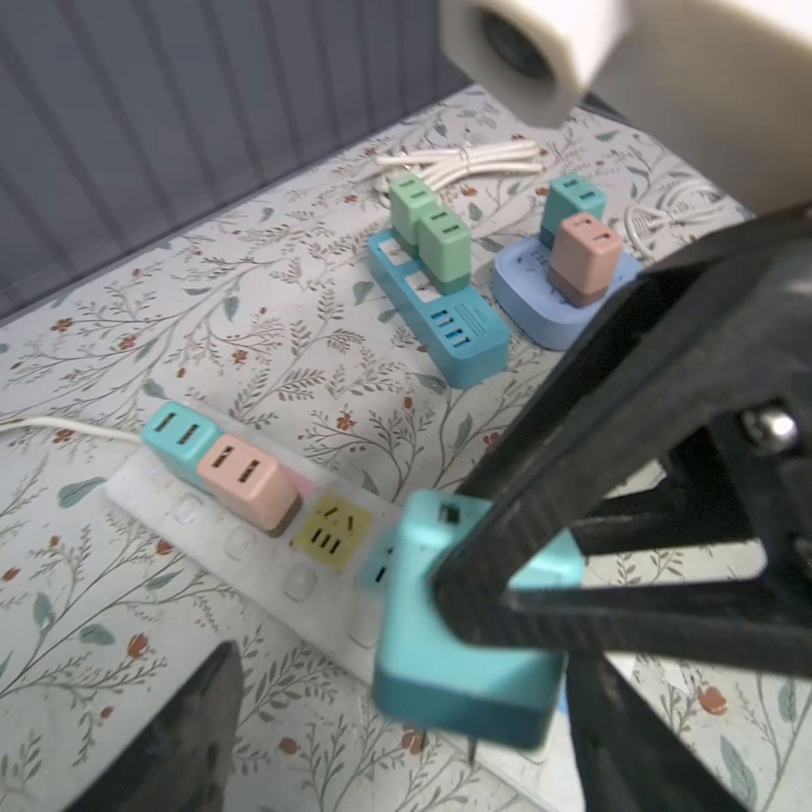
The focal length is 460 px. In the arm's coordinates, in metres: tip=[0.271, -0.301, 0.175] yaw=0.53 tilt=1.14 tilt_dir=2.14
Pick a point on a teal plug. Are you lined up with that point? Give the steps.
Teal plug: at (454, 668)
Where the gripper would land if lowered straight down: (398, 670)
Offset right in the image: about 0.012 m
Offset up in the image: about 0.000 m
Image right, in the arm's axes = (cos(yaw), sin(yaw)) = (cos(0.53), sin(0.53)) = (0.863, 0.506)
Image up, in the arm's axes = (-sin(yaw), cos(yaw)) = (-0.506, 0.863)
Move = offset right * image right + offset up * image up = 0.012 * (0.863, 0.506) + 0.000 * (-0.506, 0.863) = (0.010, 0.006) m
New position = tip + move = (0.271, -0.301) + (0.010, 0.006) = (0.281, -0.295) m
Length of the move = sqrt(0.010^2 + 0.006^2) = 0.012 m
Lined up (within 0.02 m)? 0.012 < 0.02, so yes
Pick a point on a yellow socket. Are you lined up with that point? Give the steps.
Yellow socket: at (332, 538)
Where the gripper would land if lowered straight down: (398, 670)
Offset right in the image: about -0.047 m
Offset up in the image: about 0.084 m
Image right, in the arm's axes = (cos(yaw), sin(yaw)) = (cos(0.53), sin(0.53)) = (0.863, 0.506)
Image up, in the arm's axes = (-sin(yaw), cos(yaw)) = (-0.506, 0.863)
Move = offset right * image right + offset up * image up = -0.047 * (0.863, 0.506) + 0.084 * (-0.506, 0.863) = (-0.083, 0.049) m
New position = tip + move = (0.271, -0.301) + (-0.083, 0.049) = (0.188, -0.252) m
Length of the move = sqrt((-0.083)^2 + 0.049^2) = 0.096 m
Lined up (within 0.02 m)? 0.096 >= 0.02, so no
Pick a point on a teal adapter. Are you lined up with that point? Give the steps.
Teal adapter: at (176, 435)
Where the gripper would land if lowered straight down: (398, 670)
Offset right in the image: about -0.124 m
Offset up in the image: about 0.121 m
Image right, in the arm's axes = (cos(yaw), sin(yaw)) = (cos(0.53), sin(0.53)) = (0.863, 0.506)
Image up, in the arm's axes = (-sin(yaw), cos(yaw)) = (-0.506, 0.863)
Move = offset right * image right + offset up * image up = -0.124 * (0.863, 0.506) + 0.121 * (-0.506, 0.863) = (-0.168, 0.042) m
New position = tip + move = (0.271, -0.301) + (-0.168, 0.042) = (0.103, -0.259) m
Length of the move = sqrt((-0.168)^2 + 0.042^2) = 0.173 m
Lined up (within 0.02 m)? 0.173 >= 0.02, so no
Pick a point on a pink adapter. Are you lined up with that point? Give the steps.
Pink adapter: at (247, 484)
Where the gripper would land if lowered straight down: (398, 670)
Offset right in the image: about -0.080 m
Offset up in the image: about 0.092 m
Image right, in the arm's axes = (cos(yaw), sin(yaw)) = (cos(0.53), sin(0.53)) = (0.863, 0.506)
Image up, in the arm's axes = (-sin(yaw), cos(yaw)) = (-0.506, 0.863)
Move = offset right * image right + offset up * image up = -0.080 * (0.863, 0.506) + 0.092 * (-0.506, 0.863) = (-0.116, 0.039) m
New position = tip + move = (0.271, -0.301) + (-0.116, 0.039) = (0.155, -0.262) m
Length of the move = sqrt((-0.116)^2 + 0.039^2) = 0.122 m
Lined up (within 0.02 m)? 0.122 >= 0.02, so no
